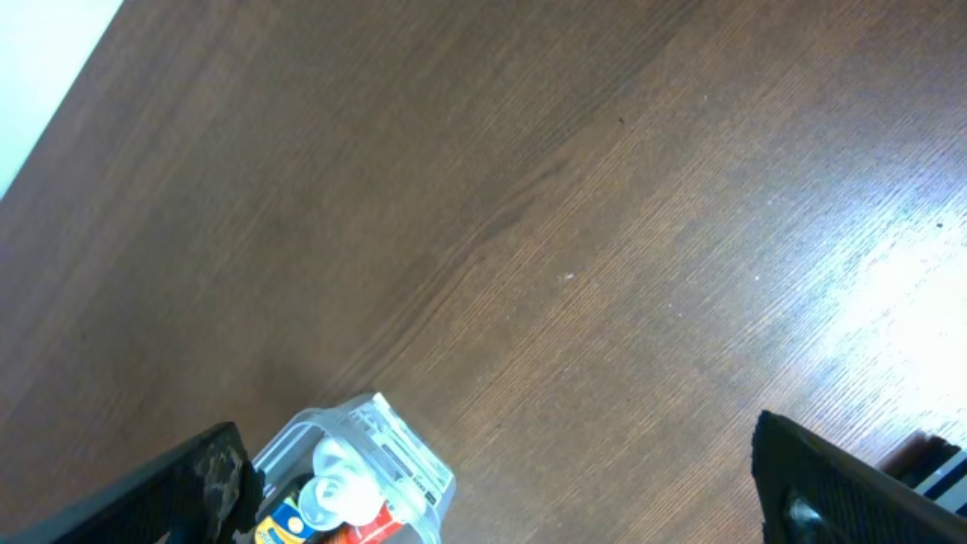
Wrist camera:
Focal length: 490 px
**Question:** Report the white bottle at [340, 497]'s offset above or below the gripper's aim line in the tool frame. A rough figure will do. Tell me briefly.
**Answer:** Around 23 cm down, I think.

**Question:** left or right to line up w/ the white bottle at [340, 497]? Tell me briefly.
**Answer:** Left, as far as I can tell.

